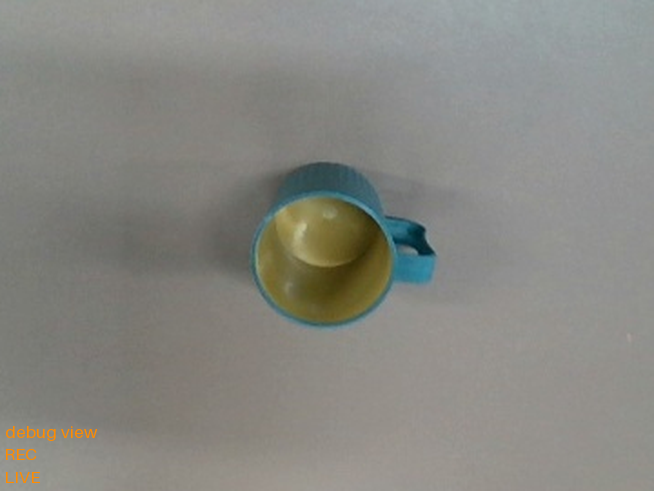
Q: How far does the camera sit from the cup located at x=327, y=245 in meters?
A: 0.490
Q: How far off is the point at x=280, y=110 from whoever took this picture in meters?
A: 0.467
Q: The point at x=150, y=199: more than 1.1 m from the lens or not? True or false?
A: false
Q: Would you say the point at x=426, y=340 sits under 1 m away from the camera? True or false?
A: true
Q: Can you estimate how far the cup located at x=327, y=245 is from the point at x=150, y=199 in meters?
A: 0.128
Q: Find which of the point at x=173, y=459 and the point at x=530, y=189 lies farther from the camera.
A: point at x=173, y=459
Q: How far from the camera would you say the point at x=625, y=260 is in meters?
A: 0.490
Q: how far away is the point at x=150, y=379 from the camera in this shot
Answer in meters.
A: 0.534
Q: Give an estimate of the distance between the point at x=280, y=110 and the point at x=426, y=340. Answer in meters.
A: 0.195
